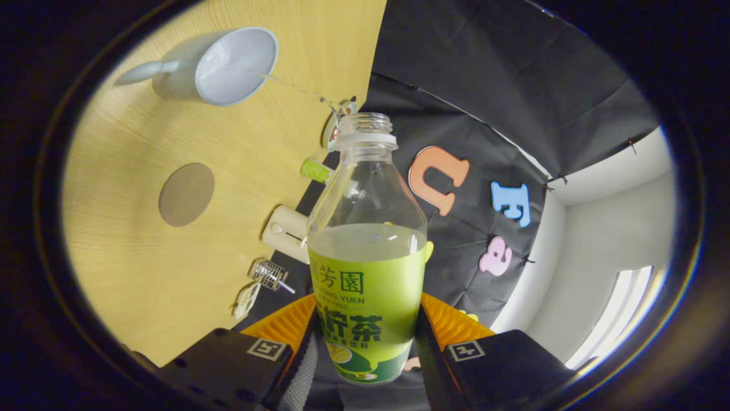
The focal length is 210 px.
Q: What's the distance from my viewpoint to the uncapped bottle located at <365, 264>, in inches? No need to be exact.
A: around 3 inches
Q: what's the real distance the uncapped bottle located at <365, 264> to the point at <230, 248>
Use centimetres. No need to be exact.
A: around 55 centimetres
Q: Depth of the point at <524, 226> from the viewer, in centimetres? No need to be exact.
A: around 102 centimetres
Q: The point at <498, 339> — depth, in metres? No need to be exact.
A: around 0.06 metres
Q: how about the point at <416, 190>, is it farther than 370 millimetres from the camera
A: yes
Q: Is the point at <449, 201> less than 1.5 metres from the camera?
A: yes
